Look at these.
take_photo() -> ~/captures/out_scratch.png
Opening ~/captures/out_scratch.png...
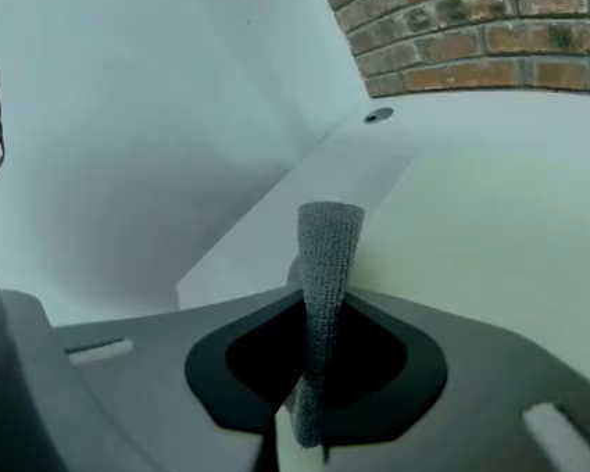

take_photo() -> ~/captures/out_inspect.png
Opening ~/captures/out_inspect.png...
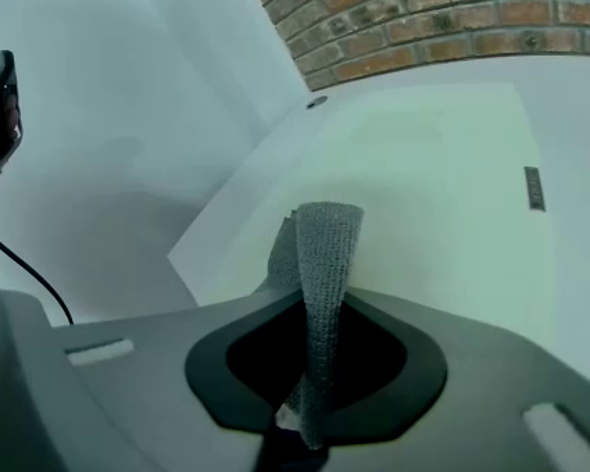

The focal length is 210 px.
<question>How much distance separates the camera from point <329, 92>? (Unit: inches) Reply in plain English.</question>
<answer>Roughly 18.8 in from the viewpoint.</answer>
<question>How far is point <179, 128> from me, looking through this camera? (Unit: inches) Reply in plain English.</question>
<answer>I'd estimate 17.3 in.</answer>
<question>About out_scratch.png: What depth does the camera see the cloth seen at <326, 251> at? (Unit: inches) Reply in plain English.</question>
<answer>The cloth seen at <326, 251> sits about 3.6 in away.</answer>
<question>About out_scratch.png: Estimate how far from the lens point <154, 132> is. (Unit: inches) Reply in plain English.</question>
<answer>Approximately 13.7 in.</answer>
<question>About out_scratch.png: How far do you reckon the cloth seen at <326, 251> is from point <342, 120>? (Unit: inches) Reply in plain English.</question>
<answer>About 18.2 in apart.</answer>
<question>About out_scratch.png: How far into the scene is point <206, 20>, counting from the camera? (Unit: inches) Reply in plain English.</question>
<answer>9.7 in.</answer>
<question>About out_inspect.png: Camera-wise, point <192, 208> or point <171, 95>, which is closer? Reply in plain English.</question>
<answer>Going with point <171, 95>.</answer>
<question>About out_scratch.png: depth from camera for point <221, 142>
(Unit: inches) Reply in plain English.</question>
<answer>Maybe 15.6 in.</answer>
